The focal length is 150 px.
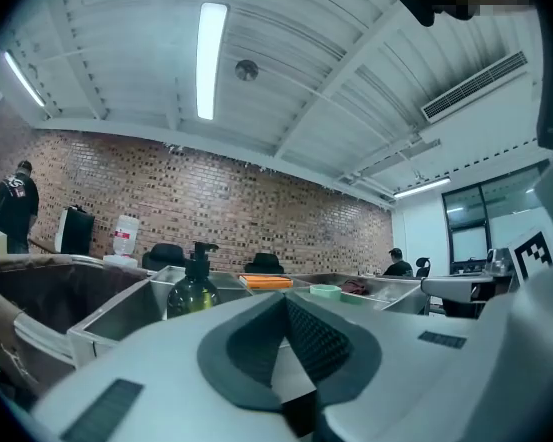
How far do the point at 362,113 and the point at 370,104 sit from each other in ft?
0.867

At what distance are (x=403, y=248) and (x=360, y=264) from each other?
8.021 feet

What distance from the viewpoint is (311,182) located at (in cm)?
431.3

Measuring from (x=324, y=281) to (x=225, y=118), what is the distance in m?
3.856

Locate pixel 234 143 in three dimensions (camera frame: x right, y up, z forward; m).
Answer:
(-1.144, 2.057, 3.727)

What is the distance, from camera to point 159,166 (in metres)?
2.939

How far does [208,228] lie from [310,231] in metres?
2.524

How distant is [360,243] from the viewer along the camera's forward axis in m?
4.661

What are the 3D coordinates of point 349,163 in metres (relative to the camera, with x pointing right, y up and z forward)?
(2.249, 1.796, 4.200)

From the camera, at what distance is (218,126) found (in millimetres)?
3349

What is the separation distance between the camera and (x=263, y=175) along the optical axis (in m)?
3.773

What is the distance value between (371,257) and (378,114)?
14.808 ft

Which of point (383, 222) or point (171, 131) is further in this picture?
point (383, 222)

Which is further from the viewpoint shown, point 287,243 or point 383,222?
point 383,222

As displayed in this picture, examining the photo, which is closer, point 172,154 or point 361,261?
point 172,154

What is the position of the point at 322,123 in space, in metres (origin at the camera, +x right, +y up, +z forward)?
(1.009, 2.215, 2.959)

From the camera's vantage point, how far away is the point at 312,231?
4.023 meters

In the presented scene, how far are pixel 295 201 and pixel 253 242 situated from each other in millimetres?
1562

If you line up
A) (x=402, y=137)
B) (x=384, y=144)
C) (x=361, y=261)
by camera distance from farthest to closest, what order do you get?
(x=361, y=261), (x=384, y=144), (x=402, y=137)

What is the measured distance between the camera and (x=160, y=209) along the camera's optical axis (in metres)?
2.811

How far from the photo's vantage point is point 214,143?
3.445 m

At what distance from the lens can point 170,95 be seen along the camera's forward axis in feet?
7.544

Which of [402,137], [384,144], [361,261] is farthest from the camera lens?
[361,261]
